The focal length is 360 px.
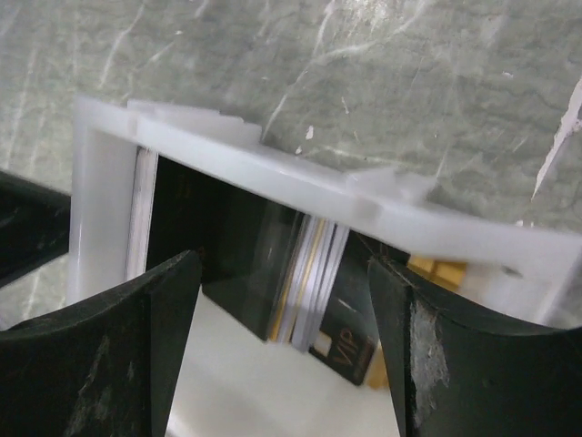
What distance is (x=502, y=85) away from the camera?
0.14 meters

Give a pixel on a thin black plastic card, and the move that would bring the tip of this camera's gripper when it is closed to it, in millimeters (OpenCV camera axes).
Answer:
[345, 353], offset (26, 49, 21)

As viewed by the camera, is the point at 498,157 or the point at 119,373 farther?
the point at 498,157

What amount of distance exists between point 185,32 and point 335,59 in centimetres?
10.1

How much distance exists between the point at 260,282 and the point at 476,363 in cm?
13.5

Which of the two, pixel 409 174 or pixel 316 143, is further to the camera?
pixel 316 143

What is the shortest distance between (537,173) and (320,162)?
9.3 centimetres

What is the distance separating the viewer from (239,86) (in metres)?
0.20

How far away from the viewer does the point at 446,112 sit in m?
0.15

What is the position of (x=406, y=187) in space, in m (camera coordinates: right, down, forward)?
(0.047, -0.012, 0.154)

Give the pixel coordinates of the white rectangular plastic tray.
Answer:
(274,159)

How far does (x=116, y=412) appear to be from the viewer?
8.2 cm

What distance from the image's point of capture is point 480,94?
141mm

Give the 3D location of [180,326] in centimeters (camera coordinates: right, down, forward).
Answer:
(-4.2, 3.9, 12.6)

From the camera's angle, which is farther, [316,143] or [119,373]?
[316,143]

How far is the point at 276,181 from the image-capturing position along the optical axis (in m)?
0.10

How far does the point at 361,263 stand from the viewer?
15.9cm

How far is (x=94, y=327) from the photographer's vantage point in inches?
2.93

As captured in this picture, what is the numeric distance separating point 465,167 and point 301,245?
79 mm
